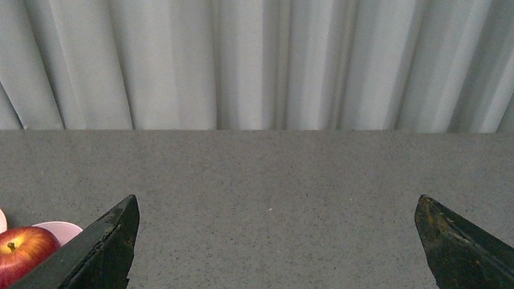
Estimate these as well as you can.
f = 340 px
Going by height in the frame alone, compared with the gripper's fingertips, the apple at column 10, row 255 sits lower.
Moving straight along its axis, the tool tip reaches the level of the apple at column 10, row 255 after 145 millimeters.
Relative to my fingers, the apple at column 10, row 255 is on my left.
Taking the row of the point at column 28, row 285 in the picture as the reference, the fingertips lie above it.
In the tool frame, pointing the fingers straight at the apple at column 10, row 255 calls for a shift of 236 millimeters to the left and 203 millimeters down.
